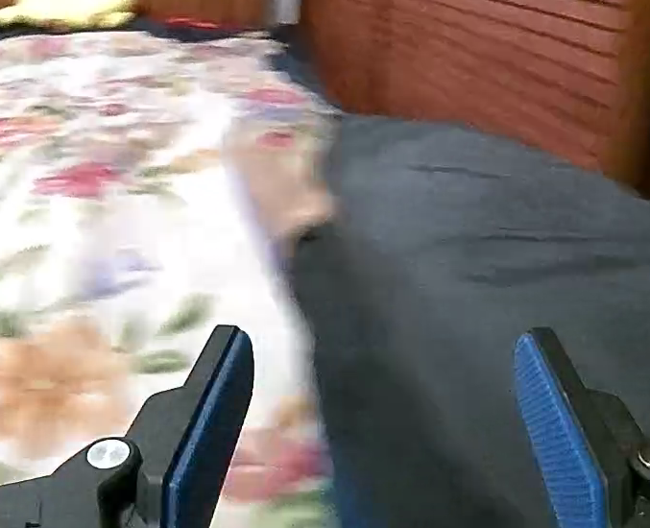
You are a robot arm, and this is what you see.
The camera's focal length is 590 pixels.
- what depth is point (563, 129) at
Report lengths in mm.
- The estimated depth of point (563, 129) from the camera is 615 mm.
- Which of these is closer to the viewer: point (249, 102) or point (44, 378)?
- From the camera's viewpoint, the closer of point (249, 102) and point (44, 378) is point (44, 378).
- Is point (610, 459) or point (251, 481) the nearer one?
- Comparing how far point (610, 459) and point (251, 481) are from the camera, the nearer is point (610, 459).
- Along the viewing direction, how far away is point (582, 160) in mm?
- From the viewpoint of this photo, point (582, 160) is 591 mm away.
- how far apart point (249, 102) and point (290, 154)
Report lengths in mm.
- The 3D distance between point (249, 102) and point (290, 154) comes to 222 mm.
- Can you estimate how far point (251, 481) is from point (563, 129) in mm?
- In the real scene, point (563, 129) and point (251, 481) are separated by 493 mm, point to point.
